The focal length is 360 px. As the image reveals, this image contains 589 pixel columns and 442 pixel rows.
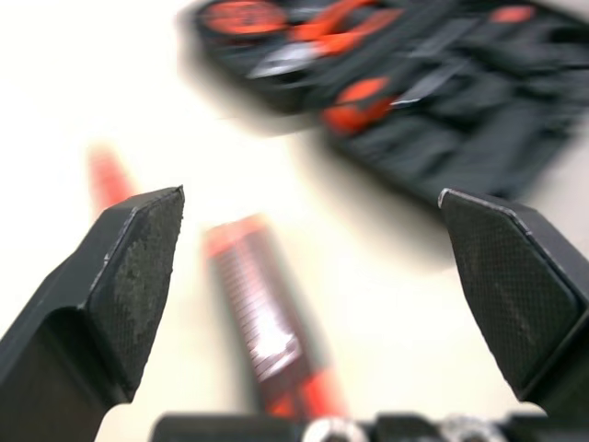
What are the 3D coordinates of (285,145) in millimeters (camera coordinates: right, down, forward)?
(-7, -56, 268)

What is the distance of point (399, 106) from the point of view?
0.852 feet

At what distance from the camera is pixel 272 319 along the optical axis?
0.187 m

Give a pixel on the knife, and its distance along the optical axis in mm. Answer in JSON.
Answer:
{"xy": [267, 341], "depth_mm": 182}

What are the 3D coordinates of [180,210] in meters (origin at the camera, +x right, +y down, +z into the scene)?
(-0.031, -0.003, 0.099)

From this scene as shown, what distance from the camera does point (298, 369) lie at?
0.550 feet

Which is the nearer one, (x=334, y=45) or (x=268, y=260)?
(x=268, y=260)

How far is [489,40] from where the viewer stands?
1.013 ft

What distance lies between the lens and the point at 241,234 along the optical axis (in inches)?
8.76

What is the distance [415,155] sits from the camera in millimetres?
235

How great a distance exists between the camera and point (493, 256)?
0.245 ft

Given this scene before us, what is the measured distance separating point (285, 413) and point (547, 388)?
0.386 feet

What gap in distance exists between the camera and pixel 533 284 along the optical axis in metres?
0.063

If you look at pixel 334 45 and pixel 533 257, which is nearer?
pixel 533 257

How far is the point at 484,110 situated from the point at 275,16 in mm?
200

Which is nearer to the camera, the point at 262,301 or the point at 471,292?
the point at 471,292

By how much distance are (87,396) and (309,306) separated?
0.469 feet

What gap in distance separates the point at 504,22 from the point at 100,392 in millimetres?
397
